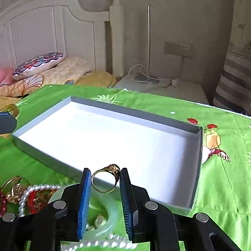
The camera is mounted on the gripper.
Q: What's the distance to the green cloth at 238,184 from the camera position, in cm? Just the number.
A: 20.6
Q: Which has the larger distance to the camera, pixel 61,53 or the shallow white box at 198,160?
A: pixel 61,53
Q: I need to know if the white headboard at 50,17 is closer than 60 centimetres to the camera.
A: No.
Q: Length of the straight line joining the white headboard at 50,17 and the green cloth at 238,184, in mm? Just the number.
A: 1394
